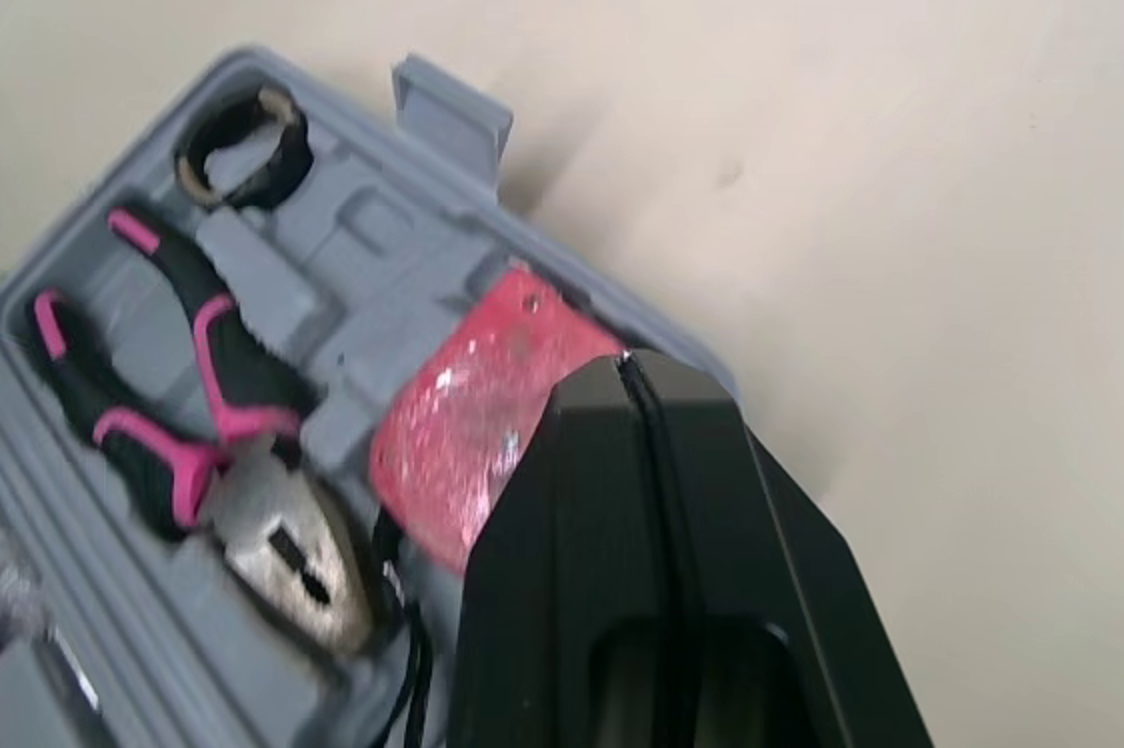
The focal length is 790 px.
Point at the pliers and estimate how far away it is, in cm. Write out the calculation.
Position in the image: (233, 487)
Opposite edges: (137, 509), (301, 377)
Apparent size = √((301 − 137)² + (509 − 377)²) = 211 px
Physical size ≈ 5.2 cm
Depth = focal length × physical size / apparent size = 790 × 5.2 / 211 = 19.5 cm
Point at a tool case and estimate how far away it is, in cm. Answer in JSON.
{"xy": [175, 683], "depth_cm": 17.3}
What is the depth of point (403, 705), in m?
0.158
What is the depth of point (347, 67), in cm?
25.6
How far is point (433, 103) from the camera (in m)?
0.192
